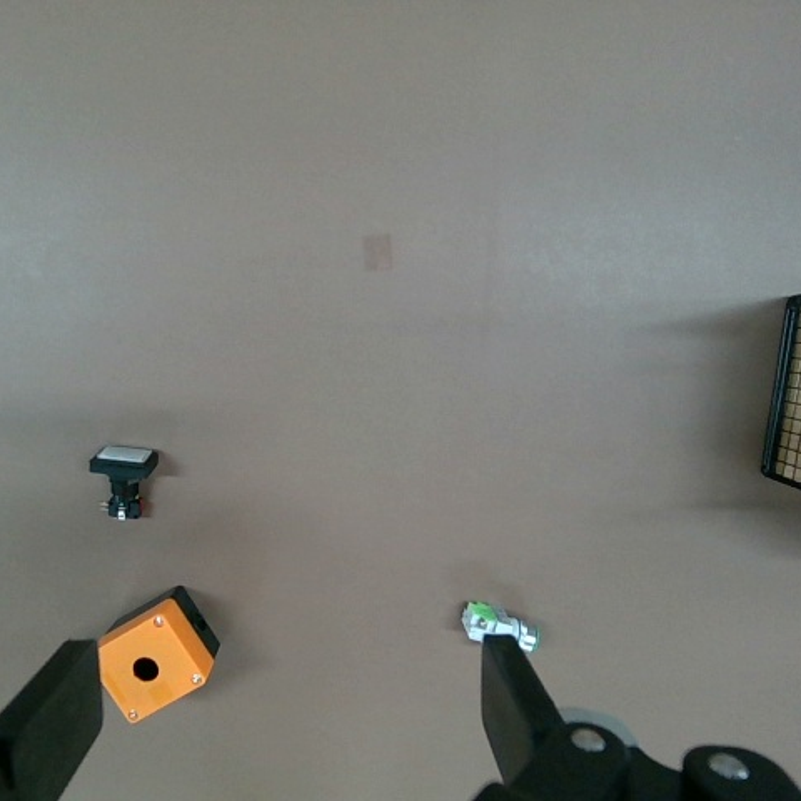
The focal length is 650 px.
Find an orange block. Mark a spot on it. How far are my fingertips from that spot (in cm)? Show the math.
Where the fingertips would meet: at (295, 652), depth ≈ 16.4 cm
Orange block: at (157, 651), depth ≈ 53.0 cm
Forward = object depth − fingertip depth = 53.0 − 16.4 = 36.6 cm
Right of the fingertips ≈ -13.6 cm
Down from the fingertips ≈ 13.8 cm
Total distance = √(forward² + right² + down²) = √(36.6² + (-13.6)² + 13.8²) = 41.4 cm
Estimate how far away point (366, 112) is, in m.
0.530
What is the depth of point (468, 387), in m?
0.558
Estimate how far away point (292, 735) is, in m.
0.608
